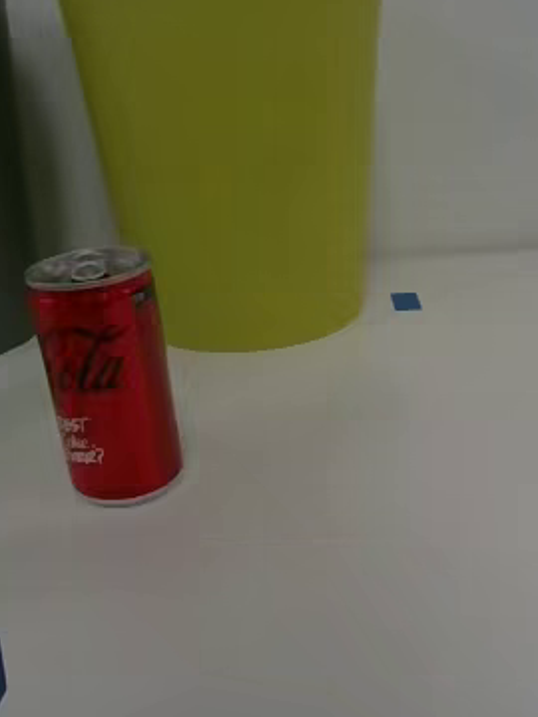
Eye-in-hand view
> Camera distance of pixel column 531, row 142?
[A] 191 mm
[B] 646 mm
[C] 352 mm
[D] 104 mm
[B]
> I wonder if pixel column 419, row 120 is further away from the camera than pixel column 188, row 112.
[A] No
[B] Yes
[B]
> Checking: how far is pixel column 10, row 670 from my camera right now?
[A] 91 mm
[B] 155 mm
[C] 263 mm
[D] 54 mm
[C]
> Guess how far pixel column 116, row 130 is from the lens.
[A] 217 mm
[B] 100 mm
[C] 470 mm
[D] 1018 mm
[C]
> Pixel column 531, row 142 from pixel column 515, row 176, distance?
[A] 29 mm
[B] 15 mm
[A]
